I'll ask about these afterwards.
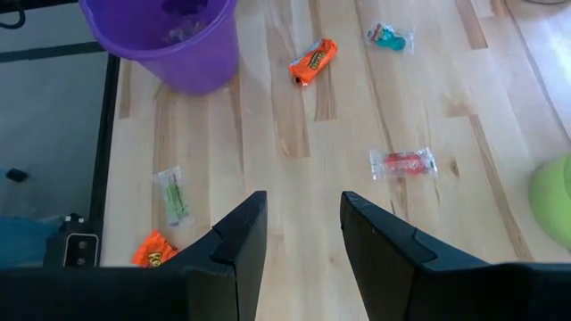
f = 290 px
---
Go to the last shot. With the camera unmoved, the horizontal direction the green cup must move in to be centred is left.
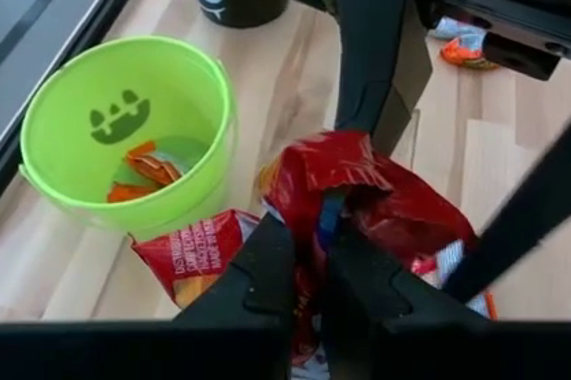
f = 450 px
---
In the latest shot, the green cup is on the left.
